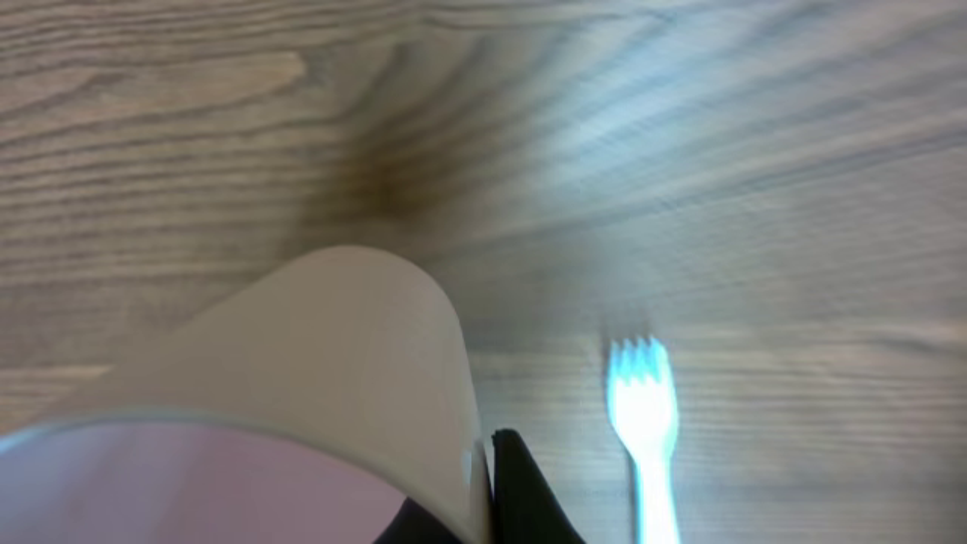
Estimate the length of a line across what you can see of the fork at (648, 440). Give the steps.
True span ≈ 2.4 cm
Opposite edges: (622, 440), (676, 440)
Span in the image = 676 − 622 = 54 px
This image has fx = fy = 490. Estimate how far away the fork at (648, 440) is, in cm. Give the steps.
Depth = focal length × true span / span in the image = 490 × 2.4 / 54 = 21.8 cm
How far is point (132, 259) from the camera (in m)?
0.21
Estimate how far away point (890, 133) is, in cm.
17.4
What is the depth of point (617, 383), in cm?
20.3
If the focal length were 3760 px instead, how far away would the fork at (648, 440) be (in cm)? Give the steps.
Depth = focal length × true span / span in the image = 3760 × 2.4 / 54 = 167.1 cm
